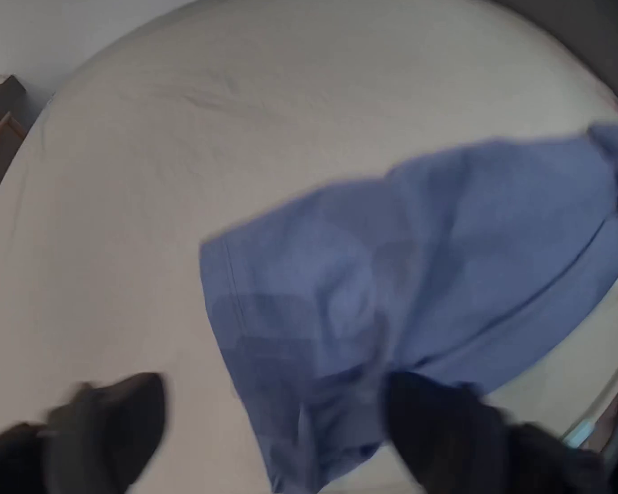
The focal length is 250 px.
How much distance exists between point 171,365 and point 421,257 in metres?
0.18

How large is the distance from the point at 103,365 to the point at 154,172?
0.18 meters

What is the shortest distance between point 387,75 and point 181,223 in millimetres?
275

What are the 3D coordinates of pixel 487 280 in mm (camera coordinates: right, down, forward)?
(122, 21, 146)

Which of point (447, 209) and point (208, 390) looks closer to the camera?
point (208, 390)

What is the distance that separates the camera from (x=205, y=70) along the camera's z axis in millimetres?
294

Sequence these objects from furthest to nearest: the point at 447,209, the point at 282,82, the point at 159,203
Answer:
the point at 282,82
the point at 159,203
the point at 447,209

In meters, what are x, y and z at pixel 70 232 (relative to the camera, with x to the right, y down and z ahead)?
(-0.256, -0.020, 0.192)

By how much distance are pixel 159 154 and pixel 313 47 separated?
258 mm

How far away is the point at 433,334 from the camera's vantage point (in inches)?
5.44

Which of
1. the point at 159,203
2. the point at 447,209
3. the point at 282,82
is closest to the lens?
the point at 447,209

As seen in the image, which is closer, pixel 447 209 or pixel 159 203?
pixel 447 209

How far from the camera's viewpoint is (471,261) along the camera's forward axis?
152mm

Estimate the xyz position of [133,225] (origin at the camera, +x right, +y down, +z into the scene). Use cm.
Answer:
(-15.2, -2.1, 18.6)

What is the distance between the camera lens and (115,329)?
14.8 centimetres

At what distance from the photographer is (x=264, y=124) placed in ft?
0.72

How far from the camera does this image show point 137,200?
19.8cm

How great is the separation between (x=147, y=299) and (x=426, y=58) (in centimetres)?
42.7

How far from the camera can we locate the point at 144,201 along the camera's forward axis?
0.20 m

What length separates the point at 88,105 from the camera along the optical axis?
33.7cm

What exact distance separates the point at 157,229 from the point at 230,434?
0.16 metres

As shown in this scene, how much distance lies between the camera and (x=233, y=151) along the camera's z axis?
0.21 m

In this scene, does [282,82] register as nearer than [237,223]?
No
